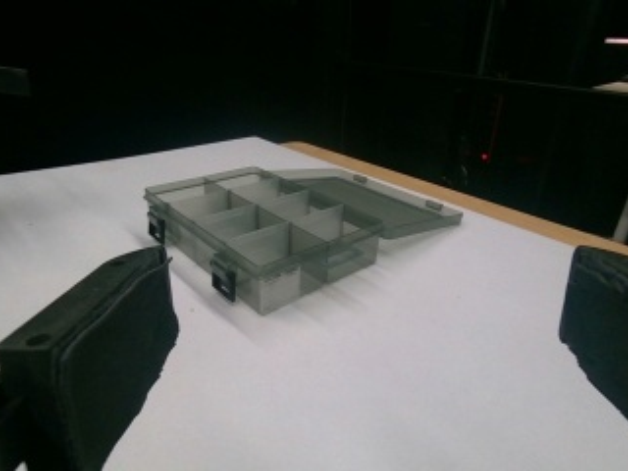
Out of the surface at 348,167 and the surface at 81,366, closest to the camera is the surface at 81,366.
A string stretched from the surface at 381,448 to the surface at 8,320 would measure 26.1 centimetres.
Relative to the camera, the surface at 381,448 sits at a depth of 21.7 centimetres.
